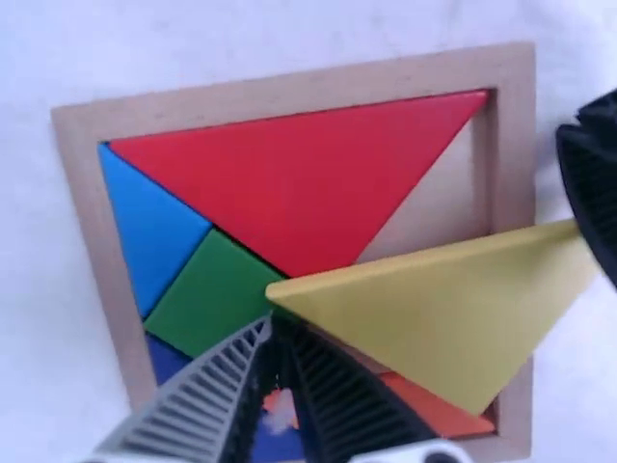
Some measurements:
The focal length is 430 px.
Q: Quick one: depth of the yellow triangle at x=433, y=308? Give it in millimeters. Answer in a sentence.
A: The yellow triangle at x=433, y=308 is at a depth of 126 millimeters.
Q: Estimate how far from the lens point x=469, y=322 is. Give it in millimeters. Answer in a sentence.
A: In camera coordinates, point x=469, y=322 has a depth of 128 millimeters.
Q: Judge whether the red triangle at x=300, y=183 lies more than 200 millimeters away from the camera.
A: no
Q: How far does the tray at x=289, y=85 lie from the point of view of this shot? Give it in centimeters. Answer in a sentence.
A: The tray at x=289, y=85 lies at roughly 11 centimeters from the camera.
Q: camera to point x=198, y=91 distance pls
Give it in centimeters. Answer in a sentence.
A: The distance between the lens and point x=198, y=91 is 11 centimeters.
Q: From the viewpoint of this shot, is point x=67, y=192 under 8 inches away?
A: yes
